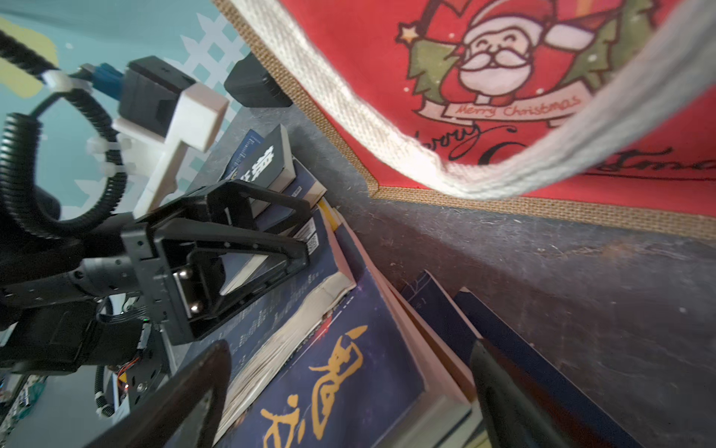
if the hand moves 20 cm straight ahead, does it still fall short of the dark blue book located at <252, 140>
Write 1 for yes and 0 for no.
1
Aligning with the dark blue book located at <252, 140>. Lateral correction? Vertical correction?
18.2 cm left and 0.2 cm up, then it's aligned.
